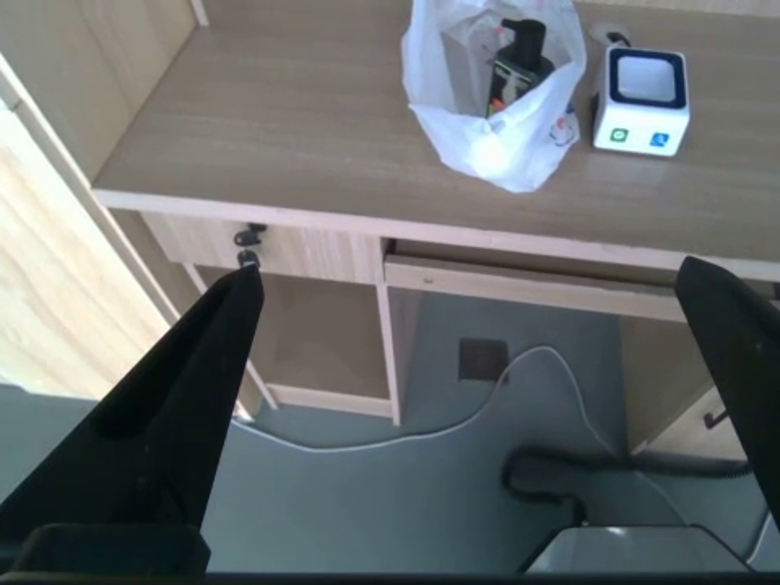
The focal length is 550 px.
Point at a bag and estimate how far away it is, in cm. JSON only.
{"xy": [506, 148], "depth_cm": 46.7}
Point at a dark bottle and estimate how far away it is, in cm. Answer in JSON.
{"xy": [524, 67], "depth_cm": 52.6}
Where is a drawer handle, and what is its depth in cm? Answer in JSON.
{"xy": [712, 421], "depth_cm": 84.0}
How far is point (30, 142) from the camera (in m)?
0.493
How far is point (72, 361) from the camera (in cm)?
92.1
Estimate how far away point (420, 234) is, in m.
0.547
